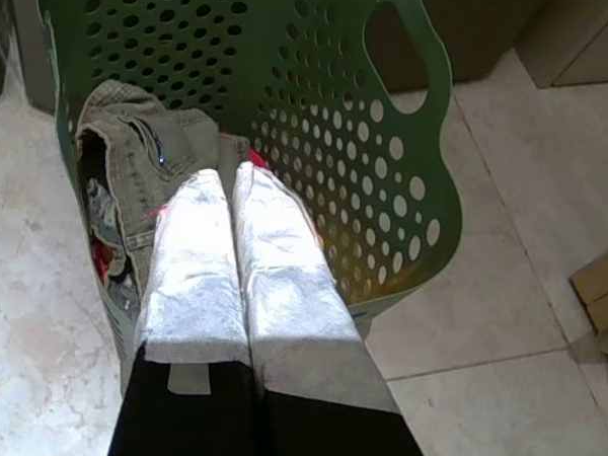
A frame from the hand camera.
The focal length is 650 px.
Weighing the point at 207,6 against the olive garment located at 132,142 for camera distance, the nearer is the olive garment located at 132,142.
As the crow flies, the basket located at 335,102 to the olive garment located at 132,142 is twenty-one centimetres.
A straight line from the point at 556,72 to the point at 31,61 would be seventy-five centimetres long.
Comparing the basket located at 335,102 with the point at 556,72, the object at greater depth is the point at 556,72.
